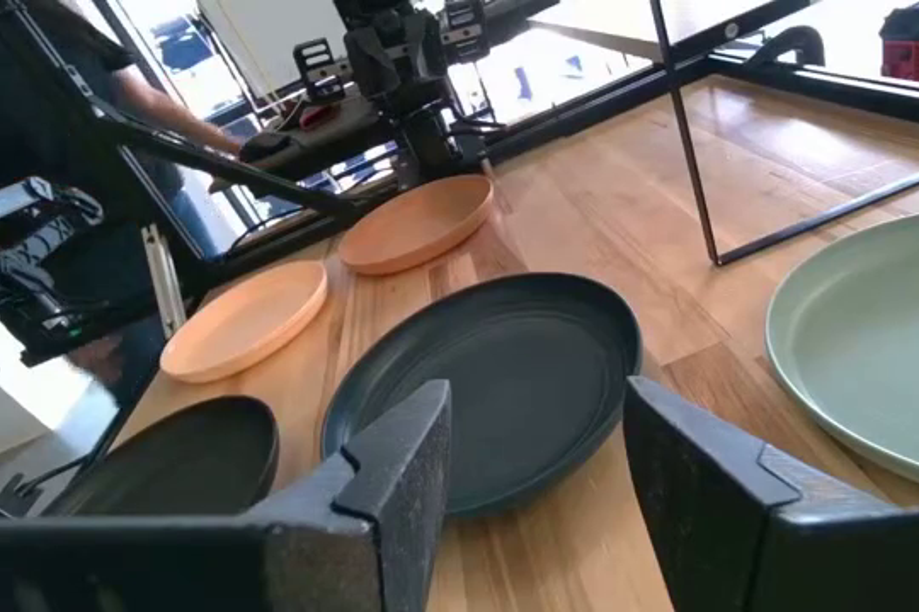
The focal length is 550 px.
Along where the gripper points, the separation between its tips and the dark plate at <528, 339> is 24 cm.
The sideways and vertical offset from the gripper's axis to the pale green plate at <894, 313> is 20 cm to the right and 5 cm down.
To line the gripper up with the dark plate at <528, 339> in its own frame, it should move 2 cm to the right and 9 cm down.
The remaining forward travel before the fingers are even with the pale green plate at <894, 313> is 17 cm.
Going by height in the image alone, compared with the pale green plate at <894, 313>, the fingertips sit lower.
